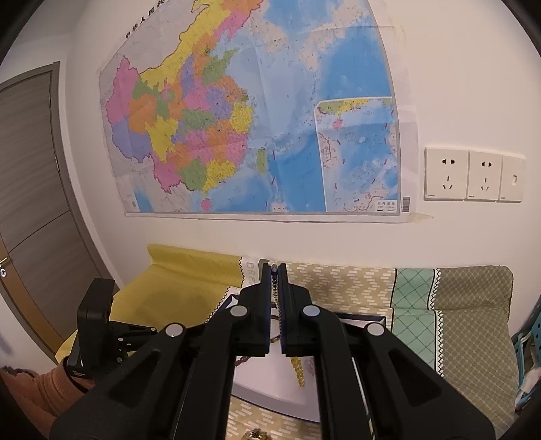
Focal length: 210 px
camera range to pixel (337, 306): 0.393 m.
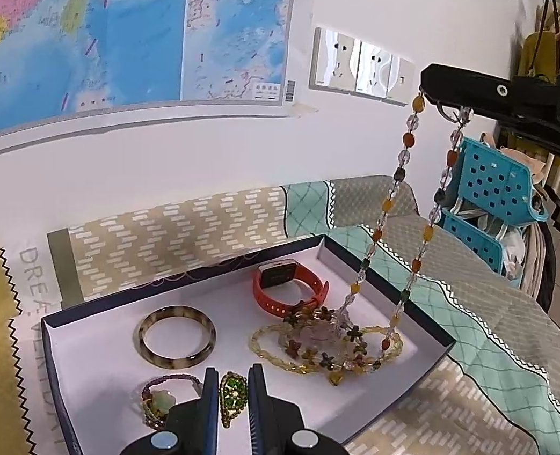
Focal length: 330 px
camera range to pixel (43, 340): 0.179 m.
